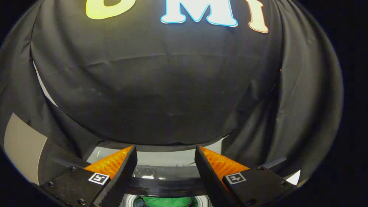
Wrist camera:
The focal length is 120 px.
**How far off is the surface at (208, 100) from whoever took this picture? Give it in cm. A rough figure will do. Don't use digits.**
Seventy-six centimetres

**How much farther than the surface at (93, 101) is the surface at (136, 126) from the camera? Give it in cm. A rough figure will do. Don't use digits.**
Nineteen centimetres

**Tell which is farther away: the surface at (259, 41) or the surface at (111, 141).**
The surface at (111, 141)

